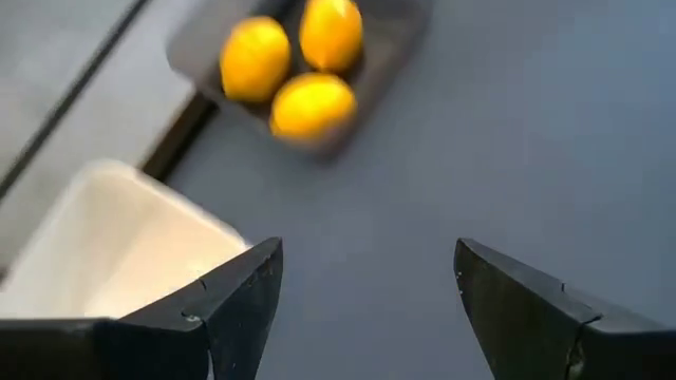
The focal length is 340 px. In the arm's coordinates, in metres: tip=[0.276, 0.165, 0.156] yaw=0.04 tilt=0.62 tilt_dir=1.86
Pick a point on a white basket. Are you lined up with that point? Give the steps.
White basket: pixel (106, 232)
Going straight down, the gripper lands at: (391, 269)
Offset right in the image: about -0.221 m
Offset up in the image: about 0.028 m
Image right, in the arm's axes = (cos(yaw), sin(yaw)) = (cos(0.04), sin(0.04)) = (0.999, 0.040)
Image up, in the arm's axes = (-sin(yaw), cos(yaw)) = (-0.040, 0.999)
Move = offset right * image right + offset up * image up = -0.221 * (0.999, 0.040) + 0.028 * (-0.040, 0.999) = (-0.222, 0.019) m
Target = tip + move = (0.276, 0.165) + (-0.222, 0.019) = (0.054, 0.184) m
Distance to move = sqrt((-0.222)^2 + 0.019^2) = 0.223 m
Lined up (within 0.02 m)? 0.223 >= 0.02, so no
